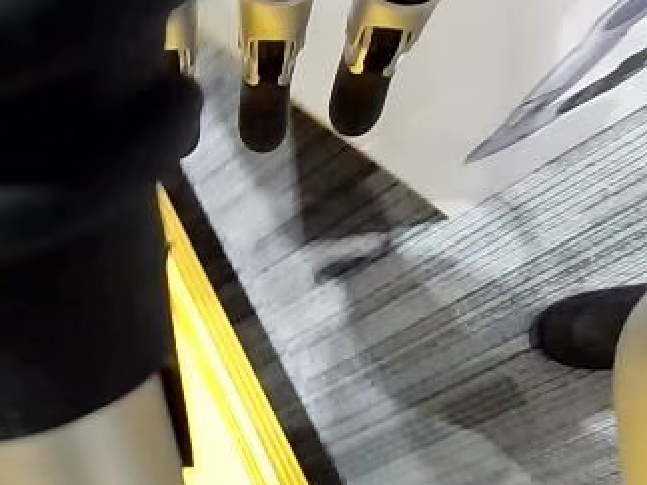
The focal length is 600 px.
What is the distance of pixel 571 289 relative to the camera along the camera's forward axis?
21.65 inches

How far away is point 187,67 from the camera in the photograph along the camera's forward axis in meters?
0.128

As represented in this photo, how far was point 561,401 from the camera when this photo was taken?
0.561 m

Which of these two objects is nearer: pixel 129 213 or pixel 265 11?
pixel 129 213

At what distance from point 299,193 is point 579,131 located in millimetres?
260

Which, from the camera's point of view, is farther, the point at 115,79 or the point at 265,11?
the point at 265,11

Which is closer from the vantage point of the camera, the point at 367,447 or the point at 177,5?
the point at 177,5

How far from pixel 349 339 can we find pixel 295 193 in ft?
0.526

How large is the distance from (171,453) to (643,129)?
21.69 inches

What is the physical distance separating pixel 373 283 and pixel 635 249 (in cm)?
21.7

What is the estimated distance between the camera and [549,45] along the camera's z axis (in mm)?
280

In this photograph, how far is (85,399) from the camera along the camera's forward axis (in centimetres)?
6.0

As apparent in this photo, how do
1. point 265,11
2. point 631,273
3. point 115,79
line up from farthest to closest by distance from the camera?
point 631,273, point 265,11, point 115,79

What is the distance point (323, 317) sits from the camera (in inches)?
24.80

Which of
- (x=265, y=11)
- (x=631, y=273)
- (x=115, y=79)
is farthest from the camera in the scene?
(x=631, y=273)

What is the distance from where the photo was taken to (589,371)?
0.554 metres

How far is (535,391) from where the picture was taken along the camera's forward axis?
56.7cm

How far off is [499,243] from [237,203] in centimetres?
26.9

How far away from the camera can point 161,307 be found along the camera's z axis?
0.215ft

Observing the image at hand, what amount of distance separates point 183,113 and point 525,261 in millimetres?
536

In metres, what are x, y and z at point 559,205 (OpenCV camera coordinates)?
(0.196, -0.031, 0.553)

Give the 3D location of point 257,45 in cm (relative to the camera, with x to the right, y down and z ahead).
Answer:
(-1.7, -5.0, 15.3)

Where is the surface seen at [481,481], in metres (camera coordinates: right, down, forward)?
(0.140, 0.219, 0.582)
